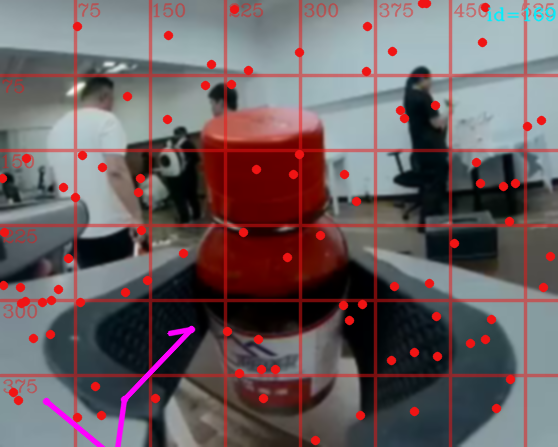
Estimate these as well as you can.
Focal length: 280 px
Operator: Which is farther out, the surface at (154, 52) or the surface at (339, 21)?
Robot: the surface at (339, 21)
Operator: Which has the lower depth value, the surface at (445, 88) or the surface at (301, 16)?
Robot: the surface at (445, 88)
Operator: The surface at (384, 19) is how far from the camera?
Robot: 3.03 meters
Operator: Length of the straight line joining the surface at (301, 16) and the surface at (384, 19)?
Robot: 1.36 meters
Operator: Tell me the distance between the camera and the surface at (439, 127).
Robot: 2.44 meters
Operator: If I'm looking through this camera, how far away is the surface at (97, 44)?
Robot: 2.13 meters
